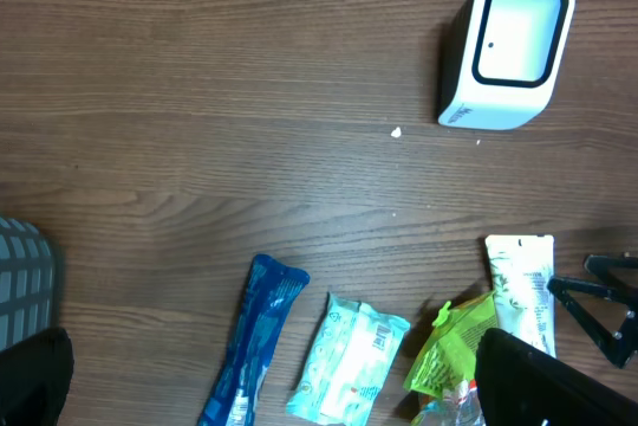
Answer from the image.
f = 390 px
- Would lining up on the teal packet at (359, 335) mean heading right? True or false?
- True.
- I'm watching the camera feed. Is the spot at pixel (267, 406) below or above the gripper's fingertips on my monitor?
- Below.
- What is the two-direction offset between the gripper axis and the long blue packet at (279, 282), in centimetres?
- 1.0 cm to the right and 15.3 cm down.
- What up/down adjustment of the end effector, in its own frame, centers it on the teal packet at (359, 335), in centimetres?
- 19.9 cm down.
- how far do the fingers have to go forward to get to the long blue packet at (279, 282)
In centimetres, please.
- 23.9 cm.
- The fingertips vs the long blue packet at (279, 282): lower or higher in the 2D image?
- Lower.
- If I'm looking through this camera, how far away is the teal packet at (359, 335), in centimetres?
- 37.5 cm.
